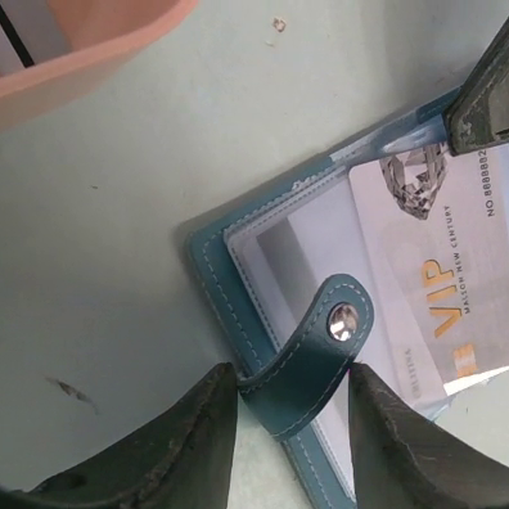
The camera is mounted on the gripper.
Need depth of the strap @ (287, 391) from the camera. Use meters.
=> 0.141 meters
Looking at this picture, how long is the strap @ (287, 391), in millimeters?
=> 43 millimeters
